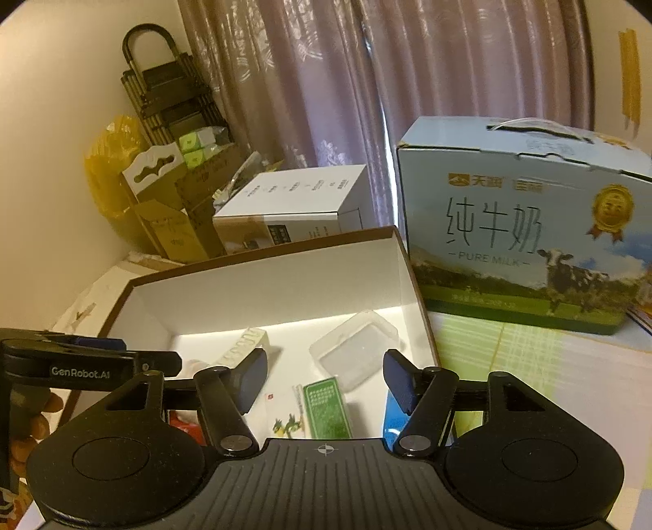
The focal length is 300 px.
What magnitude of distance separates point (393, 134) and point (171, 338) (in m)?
1.115

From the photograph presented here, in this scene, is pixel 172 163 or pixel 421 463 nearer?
pixel 421 463

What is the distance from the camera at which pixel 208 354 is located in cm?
37.8

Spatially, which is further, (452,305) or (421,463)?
(452,305)

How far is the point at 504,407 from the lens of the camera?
2.51 inches

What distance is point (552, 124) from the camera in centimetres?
21.4

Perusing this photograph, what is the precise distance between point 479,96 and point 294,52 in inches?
31.82

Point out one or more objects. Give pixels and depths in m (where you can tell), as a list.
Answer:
- clear case [355,349]
- green packet [328,408]: 0.231 m
- blue milk carton [518,228]: 0.229 m

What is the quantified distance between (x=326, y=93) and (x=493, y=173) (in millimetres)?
1226

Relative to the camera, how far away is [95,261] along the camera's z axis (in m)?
1.264

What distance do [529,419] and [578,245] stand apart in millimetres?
242

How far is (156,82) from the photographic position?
1.205 m

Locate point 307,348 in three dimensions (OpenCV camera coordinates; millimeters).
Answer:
(-22, 78, 354)

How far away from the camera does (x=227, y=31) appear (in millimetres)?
1109

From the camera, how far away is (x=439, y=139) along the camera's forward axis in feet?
0.753

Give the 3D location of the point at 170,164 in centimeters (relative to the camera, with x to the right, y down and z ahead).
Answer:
(-72.6, -55.0, 121.9)

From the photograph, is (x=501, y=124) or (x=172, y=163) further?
(x=172, y=163)

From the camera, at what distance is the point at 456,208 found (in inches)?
9.75
